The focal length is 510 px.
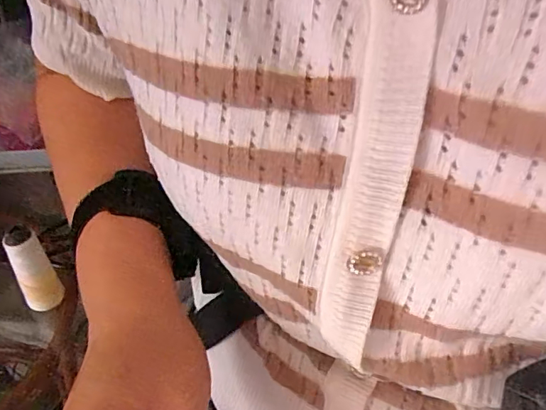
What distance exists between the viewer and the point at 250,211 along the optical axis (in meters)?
0.198

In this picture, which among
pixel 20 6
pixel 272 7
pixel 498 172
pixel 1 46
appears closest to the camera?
pixel 498 172

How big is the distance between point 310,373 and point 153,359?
88 millimetres

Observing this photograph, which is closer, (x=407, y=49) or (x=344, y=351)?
(x=407, y=49)

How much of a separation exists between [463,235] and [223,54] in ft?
0.330

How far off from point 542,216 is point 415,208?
36 millimetres

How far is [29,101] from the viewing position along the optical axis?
0.835m

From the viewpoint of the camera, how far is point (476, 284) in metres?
0.171

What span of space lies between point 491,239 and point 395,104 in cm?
5.1

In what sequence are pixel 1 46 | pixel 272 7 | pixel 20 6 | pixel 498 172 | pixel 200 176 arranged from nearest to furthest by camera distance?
pixel 498 172 < pixel 272 7 < pixel 200 176 < pixel 1 46 < pixel 20 6

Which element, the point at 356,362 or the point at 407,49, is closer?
the point at 407,49

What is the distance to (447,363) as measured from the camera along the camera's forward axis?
0.201 metres

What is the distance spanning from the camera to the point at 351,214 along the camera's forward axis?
18.5 cm

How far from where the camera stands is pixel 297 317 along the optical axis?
227 millimetres

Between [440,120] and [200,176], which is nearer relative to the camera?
[440,120]

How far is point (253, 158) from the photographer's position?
7.50 inches

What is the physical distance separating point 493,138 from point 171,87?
0.114 meters

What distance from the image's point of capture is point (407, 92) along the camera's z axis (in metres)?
0.169

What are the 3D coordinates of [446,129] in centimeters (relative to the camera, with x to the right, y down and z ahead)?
(5.2, -2.1, 16.9)

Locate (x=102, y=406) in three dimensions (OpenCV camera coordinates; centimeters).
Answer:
(-7.1, 8.3, 19.3)

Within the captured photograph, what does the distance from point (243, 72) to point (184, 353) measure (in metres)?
0.125

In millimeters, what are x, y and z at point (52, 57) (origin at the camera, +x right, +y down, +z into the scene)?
(-129, -85, 299)

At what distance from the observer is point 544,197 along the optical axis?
15.6 centimetres
